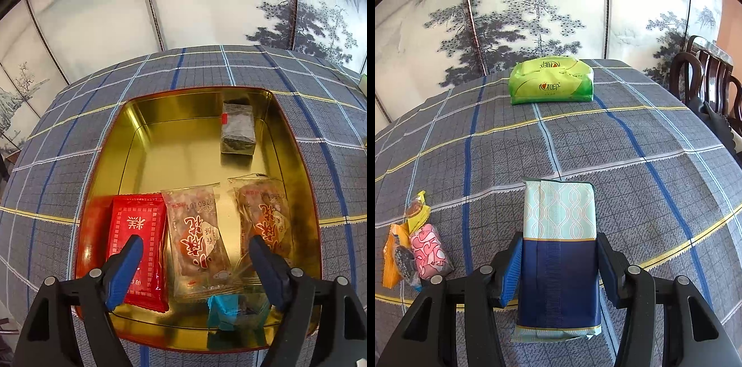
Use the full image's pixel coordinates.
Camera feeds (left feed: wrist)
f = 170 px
How far away does the small blue-wrapped candy at pixel (236, 310) sit from the point where this was shot?
A) 40 millimetres
B) 19 millimetres
C) 87 millimetres
D) 188 millimetres
Answer:
C
How far away does the dark wrapped block at pixel (238, 128) sit from the point where this was shot?
A) 229 millimetres
B) 162 millimetres
C) 114 millimetres
Answer:
B
How far away does the red packet at pixel (138, 226) sit from the point where this was shot?
A) 98 millimetres
B) 147 millimetres
Answer:
B
How far away does point (181, 299) sit from the point where this was shot?
A) 116 millimetres
B) 192 millimetres
Answer:
A
How far away does the gold tin at pixel (152, 136) sit from the point where this was shot?
A) 315 millimetres
B) 217 millimetres
Answer:
B
